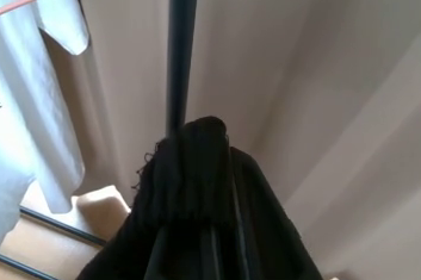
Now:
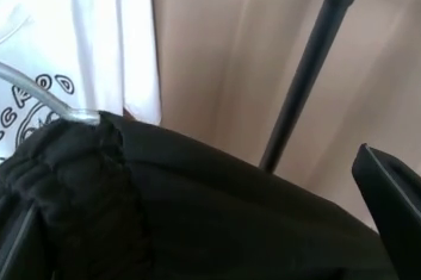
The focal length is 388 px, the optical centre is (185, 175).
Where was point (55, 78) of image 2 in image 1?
out of view
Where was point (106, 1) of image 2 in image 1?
out of view
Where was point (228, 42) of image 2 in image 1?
out of view
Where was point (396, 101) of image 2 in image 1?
out of view
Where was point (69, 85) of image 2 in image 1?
out of view
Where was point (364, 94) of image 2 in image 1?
out of view
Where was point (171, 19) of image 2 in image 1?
out of view
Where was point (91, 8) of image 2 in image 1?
out of view
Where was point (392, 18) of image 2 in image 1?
out of view
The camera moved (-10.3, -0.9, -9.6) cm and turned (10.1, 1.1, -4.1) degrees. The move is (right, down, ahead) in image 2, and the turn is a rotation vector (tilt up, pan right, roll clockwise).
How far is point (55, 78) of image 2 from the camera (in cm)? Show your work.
Match in image 1: out of view, so can't triangulate
Depth by eye ≈ 56.0 cm
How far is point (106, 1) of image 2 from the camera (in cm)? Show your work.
Match in image 1: out of view, so can't triangulate
Depth by eye ≈ 51.5 cm
